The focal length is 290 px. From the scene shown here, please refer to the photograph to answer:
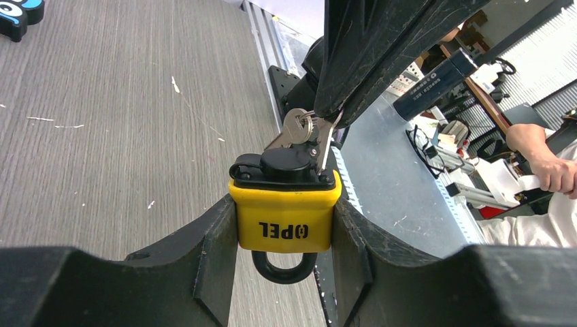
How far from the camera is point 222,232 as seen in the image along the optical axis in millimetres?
105

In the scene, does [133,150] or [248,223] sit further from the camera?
[133,150]

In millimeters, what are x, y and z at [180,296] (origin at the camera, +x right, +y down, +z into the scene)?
(-24, 30, 66)

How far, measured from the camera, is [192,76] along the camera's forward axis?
393 mm

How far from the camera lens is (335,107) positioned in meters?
0.129

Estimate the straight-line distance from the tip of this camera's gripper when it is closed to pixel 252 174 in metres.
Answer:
0.030

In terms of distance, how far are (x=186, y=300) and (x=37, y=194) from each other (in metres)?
0.220

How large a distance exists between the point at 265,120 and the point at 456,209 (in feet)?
1.747

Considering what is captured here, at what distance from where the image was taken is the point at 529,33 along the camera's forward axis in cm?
339.4

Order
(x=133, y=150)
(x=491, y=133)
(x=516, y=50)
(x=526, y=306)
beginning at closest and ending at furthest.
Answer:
(x=526, y=306)
(x=133, y=150)
(x=491, y=133)
(x=516, y=50)

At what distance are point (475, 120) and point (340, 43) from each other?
3.799 metres

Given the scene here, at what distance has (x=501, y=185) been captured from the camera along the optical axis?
2.915 ft

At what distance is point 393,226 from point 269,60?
367 millimetres

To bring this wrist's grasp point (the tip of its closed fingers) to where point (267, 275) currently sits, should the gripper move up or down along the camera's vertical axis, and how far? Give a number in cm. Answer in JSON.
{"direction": "down", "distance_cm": 3.8}

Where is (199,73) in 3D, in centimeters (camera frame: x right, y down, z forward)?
(-12.3, -12.6, 40.6)

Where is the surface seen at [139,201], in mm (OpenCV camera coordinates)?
(-132, 33, 259)

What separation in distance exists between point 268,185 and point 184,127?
0.805 ft

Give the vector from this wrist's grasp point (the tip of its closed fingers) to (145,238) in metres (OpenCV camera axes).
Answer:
(-0.117, 0.044, 0.096)

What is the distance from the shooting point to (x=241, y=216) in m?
0.129

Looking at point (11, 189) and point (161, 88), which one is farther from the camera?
point (161, 88)

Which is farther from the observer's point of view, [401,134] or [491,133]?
[491,133]

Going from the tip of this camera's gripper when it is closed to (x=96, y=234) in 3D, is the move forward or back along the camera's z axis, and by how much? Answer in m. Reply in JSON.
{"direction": "forward", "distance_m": 0.076}

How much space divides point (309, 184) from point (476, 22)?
498.1cm

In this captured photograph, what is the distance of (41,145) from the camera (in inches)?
9.30

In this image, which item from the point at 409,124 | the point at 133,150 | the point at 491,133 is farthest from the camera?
the point at 491,133

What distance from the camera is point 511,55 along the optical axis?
3.493m

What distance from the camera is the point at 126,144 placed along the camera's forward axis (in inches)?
11.10
